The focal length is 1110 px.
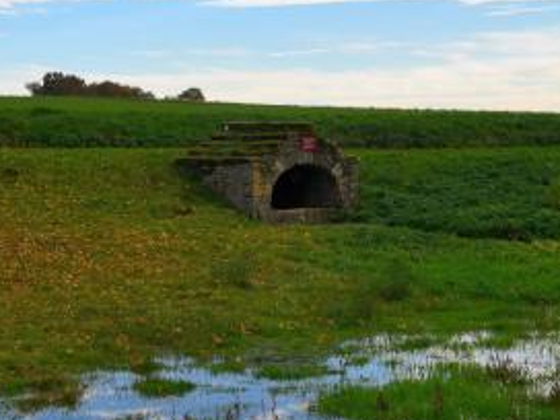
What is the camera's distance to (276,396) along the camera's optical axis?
11.8 meters

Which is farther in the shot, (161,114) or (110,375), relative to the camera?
(161,114)

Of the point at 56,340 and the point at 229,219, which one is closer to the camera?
the point at 56,340

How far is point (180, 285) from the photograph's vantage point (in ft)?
60.2

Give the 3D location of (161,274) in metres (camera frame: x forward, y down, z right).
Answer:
(19.09, 1.11, -2.04)

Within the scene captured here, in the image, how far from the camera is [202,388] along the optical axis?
12.3m

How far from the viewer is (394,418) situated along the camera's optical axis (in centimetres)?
1068

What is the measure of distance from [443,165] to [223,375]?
20434mm

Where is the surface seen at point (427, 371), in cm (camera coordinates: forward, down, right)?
(1275, 182, 166)

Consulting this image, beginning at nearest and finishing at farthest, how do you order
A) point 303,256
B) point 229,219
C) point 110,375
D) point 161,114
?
1. point 110,375
2. point 303,256
3. point 229,219
4. point 161,114

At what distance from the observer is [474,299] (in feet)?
60.6

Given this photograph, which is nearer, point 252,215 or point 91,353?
point 91,353

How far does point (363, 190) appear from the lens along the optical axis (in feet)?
97.3

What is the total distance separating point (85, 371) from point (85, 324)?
2349 millimetres

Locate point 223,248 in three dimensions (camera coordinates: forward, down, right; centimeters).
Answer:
(2182, 74, -112)

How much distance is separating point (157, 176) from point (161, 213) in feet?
10.8

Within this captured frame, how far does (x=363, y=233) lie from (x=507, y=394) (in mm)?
12774

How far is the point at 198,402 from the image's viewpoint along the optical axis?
11.6 metres

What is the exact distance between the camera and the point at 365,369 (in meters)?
13.1

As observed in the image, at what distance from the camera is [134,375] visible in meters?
13.0

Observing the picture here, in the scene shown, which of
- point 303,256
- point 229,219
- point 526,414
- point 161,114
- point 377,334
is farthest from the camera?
point 161,114

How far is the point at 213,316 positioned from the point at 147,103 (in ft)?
104

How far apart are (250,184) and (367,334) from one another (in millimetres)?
11539
